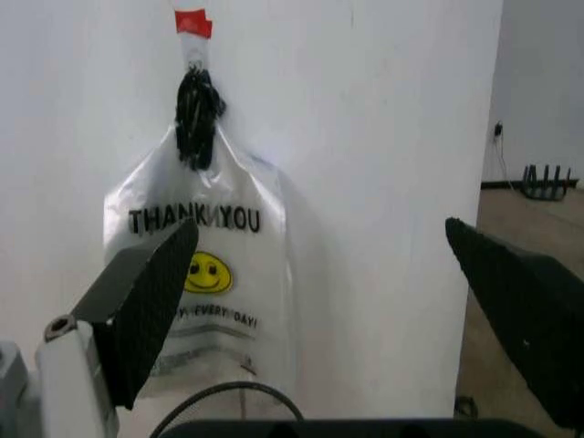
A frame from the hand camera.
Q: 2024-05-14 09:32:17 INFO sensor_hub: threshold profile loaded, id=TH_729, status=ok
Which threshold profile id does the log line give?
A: TH_729
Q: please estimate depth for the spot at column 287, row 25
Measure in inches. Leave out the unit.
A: 19.2
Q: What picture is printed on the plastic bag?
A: A yellow smiley face
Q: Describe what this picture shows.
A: A gripper with dark textured fingers is in front of a white surface where a plastic bag hangs, with a brown floor and a pale wall off to the right.
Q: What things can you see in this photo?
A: A plastic bag with printing on it, a white surface, red tape, a black tie, a cable, gripper fingers and a dark rack-like object on the floor.
